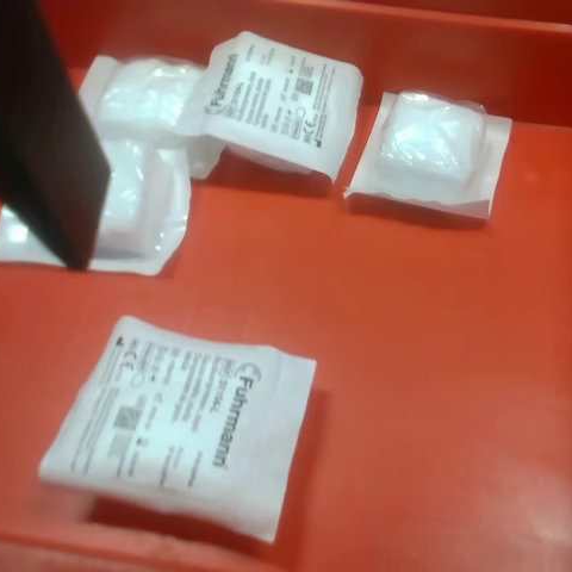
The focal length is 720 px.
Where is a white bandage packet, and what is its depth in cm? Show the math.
Position in the image: (434, 151)
Edge pixels: (369, 141), (499, 169)
Span in pixels = √((499 − 369)² + (169 − 141)²) = 133 px
True span ≈ 6.9 cm
Depth = focal length × true span / span in pixels = 720 × 6.9 / 133 = 37.4 cm
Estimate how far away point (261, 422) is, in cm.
27.5
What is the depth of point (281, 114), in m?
0.36
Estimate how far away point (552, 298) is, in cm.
34.0
